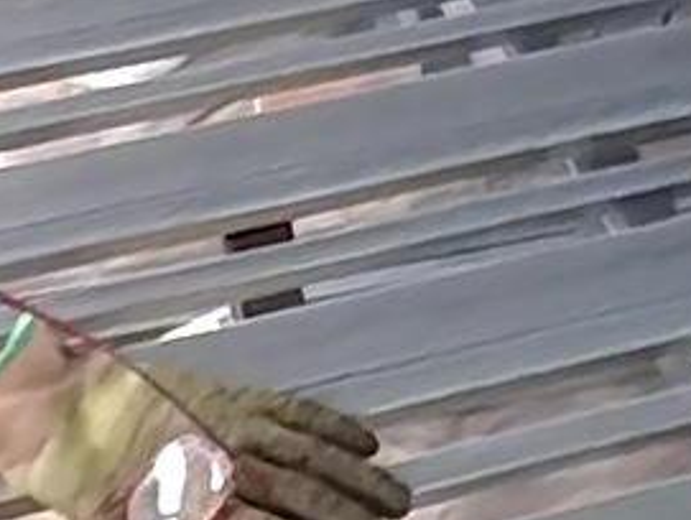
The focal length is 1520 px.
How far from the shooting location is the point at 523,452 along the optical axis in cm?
80.7

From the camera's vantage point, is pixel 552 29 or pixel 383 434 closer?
pixel 383 434

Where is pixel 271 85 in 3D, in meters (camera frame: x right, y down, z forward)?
(-0.048, -0.114, 0.990)

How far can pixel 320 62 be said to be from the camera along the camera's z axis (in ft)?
3.297

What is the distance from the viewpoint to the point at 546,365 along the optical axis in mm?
845

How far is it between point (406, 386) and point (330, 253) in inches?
4.12

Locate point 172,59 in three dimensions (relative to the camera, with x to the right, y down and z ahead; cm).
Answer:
(-11.7, -13.5, 101.9)

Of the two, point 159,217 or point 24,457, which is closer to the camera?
point 24,457

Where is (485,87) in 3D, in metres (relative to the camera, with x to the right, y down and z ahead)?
(0.090, -0.111, 0.977)

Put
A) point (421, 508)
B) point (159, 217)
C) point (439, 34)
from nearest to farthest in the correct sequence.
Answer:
point (421, 508) → point (159, 217) → point (439, 34)

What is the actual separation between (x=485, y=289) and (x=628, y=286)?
82mm

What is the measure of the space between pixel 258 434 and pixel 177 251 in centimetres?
16.7

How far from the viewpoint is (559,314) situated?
86.9 centimetres

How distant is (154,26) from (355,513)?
421 mm

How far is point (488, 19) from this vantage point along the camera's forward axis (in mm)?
1032

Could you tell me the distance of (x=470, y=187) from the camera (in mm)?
929

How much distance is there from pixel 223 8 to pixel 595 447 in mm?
418

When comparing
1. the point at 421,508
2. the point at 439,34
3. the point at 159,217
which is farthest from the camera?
the point at 439,34

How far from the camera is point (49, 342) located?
0.814 meters

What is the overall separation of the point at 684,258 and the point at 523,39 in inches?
8.08

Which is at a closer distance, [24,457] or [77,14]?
[24,457]

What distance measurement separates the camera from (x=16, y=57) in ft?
3.322

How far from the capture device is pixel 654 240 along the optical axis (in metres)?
0.909
